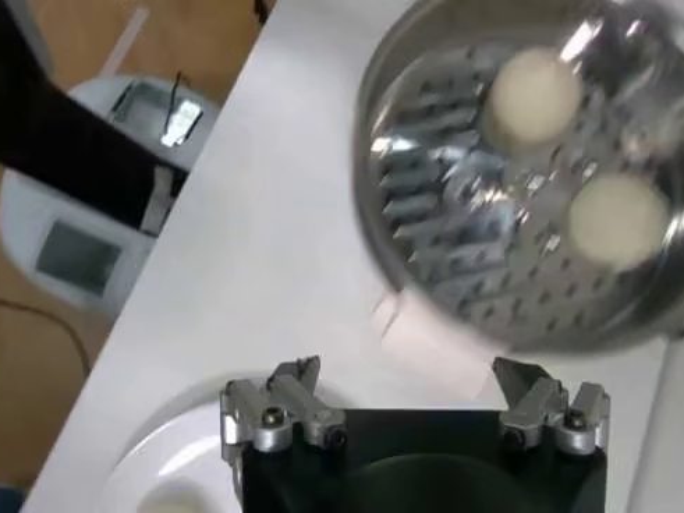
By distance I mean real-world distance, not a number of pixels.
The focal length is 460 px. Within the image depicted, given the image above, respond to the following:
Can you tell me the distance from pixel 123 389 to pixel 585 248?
19.02 inches

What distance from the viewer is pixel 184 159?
1.081m

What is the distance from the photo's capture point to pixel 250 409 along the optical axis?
160 mm

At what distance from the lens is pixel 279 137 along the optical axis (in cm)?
56.2

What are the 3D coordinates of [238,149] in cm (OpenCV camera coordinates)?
(-12.0, -12.6, 56.1)

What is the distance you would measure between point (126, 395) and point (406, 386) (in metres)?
0.300

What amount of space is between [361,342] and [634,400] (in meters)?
0.313

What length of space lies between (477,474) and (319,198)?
44.1cm

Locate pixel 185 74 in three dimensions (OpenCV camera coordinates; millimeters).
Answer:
(-455, -534, 1409)

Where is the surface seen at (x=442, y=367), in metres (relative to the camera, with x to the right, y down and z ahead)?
(0.071, 0.078, 0.320)

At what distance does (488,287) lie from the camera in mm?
374

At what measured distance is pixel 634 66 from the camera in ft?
1.239

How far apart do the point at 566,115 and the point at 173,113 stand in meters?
1.045

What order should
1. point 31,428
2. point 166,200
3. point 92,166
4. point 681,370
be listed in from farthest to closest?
point 31,428, point 166,200, point 92,166, point 681,370

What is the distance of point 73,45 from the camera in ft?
4.757

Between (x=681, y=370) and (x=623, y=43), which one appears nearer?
(x=623, y=43)

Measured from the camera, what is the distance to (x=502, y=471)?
130 millimetres

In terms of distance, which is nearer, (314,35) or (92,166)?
(314,35)

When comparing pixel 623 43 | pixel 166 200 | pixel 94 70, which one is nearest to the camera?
pixel 623 43

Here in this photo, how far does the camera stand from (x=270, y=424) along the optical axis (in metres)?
0.152

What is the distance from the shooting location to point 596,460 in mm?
139

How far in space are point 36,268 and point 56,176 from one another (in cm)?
30.8

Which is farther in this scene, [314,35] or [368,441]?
[314,35]
